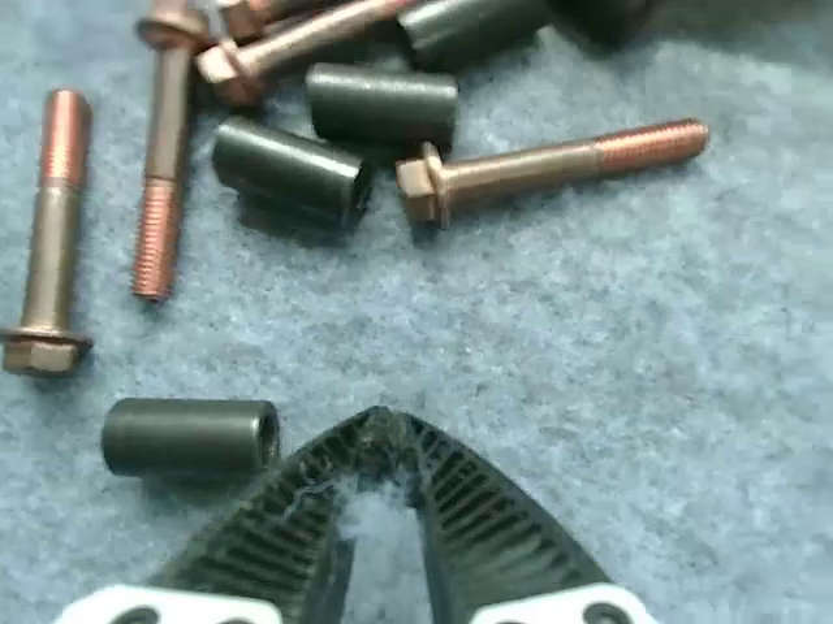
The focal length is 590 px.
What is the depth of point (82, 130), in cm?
15.0
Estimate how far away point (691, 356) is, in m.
0.138
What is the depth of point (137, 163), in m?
0.151
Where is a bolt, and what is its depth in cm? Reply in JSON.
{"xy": [437, 189], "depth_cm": 13.2}
